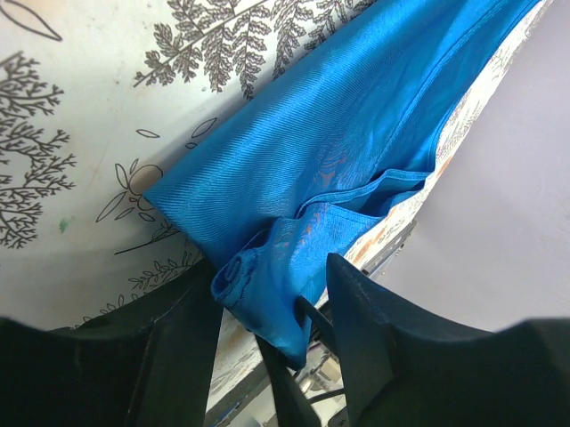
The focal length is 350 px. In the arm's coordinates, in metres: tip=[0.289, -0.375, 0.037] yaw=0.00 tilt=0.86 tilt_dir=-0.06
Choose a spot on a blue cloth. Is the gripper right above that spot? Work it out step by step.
Blue cloth: pixel (307, 168)
Where the gripper would land: (272, 257)
Offset right in the picture ≈ 0.030 m
Offset up in the picture ≈ 0.027 m
Picture right, in the arm's axes = (cos(yaw), sin(yaw)) = (cos(0.00), sin(0.00)) = (1.000, 0.000)
Picture up, in the arm's axes = (-sin(yaw), cos(yaw)) = (0.000, 1.000)
Move = offset right × picture right + offset up × picture up = 0.030 × (1.000, 0.000) + 0.027 × (0.000, 1.000) = (0.030, 0.027) m
New position = tip + move = (0.289, -0.375) + (0.030, 0.027) = (0.319, -0.348) m
Distance to move = √(0.030² + 0.027²) = 0.040 m
Lined up (within 0.02 m)? 0.040 ≥ 0.02, so no
